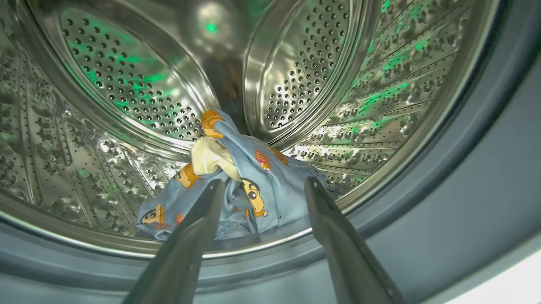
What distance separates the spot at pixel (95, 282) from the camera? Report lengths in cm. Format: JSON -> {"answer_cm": 14.8}
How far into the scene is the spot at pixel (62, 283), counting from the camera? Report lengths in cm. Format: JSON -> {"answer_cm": 13.4}
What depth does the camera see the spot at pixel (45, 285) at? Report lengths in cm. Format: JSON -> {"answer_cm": 12.5}
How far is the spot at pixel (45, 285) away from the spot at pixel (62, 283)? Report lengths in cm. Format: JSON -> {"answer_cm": 1.0}
